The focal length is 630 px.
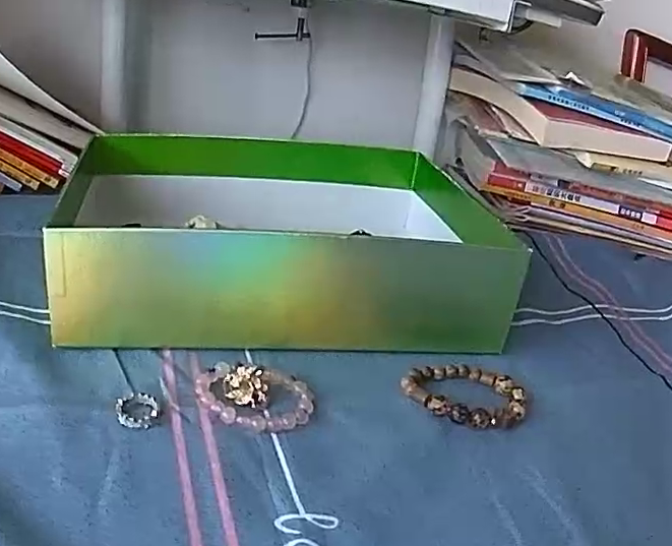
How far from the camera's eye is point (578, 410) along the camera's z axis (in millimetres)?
350

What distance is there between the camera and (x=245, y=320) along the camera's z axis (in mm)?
340

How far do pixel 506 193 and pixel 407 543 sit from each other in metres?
0.447

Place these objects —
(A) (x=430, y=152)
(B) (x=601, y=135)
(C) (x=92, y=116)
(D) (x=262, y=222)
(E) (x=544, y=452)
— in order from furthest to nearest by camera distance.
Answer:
1. (A) (x=430, y=152)
2. (C) (x=92, y=116)
3. (B) (x=601, y=135)
4. (D) (x=262, y=222)
5. (E) (x=544, y=452)

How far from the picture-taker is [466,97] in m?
0.657

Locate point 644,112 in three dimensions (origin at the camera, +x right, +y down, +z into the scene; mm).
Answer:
(302, -165, 546)

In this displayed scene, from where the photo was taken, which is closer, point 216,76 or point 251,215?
point 251,215

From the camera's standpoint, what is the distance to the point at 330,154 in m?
0.516

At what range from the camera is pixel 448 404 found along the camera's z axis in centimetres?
33.2

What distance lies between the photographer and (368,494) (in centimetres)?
26.3

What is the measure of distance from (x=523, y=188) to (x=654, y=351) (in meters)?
0.229

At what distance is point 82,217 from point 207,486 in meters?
0.236

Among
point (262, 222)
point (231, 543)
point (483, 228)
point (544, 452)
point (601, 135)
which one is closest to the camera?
point (231, 543)

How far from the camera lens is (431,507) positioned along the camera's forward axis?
0.262m

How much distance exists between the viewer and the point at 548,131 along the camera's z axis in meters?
0.529

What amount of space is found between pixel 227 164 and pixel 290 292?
7.96 inches

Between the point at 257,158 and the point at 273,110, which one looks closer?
the point at 257,158

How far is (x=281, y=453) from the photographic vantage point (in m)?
0.277

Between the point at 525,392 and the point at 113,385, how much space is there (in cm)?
23.5

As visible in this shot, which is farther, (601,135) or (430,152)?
(430,152)

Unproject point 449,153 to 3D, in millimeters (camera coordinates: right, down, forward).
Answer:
(135, -143, 722)

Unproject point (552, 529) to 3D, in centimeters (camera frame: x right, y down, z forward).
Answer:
(10.4, 11.2, 25.9)

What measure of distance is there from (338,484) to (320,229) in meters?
0.271
